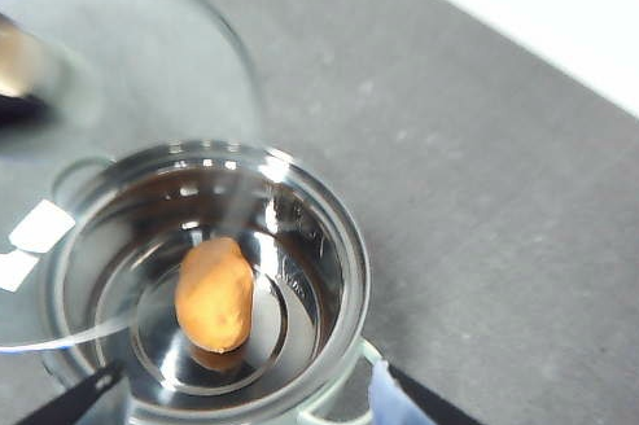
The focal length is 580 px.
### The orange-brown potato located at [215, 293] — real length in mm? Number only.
88

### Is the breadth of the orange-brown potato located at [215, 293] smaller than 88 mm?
Yep.

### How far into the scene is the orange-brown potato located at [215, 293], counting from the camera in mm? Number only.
440

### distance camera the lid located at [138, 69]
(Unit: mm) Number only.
708

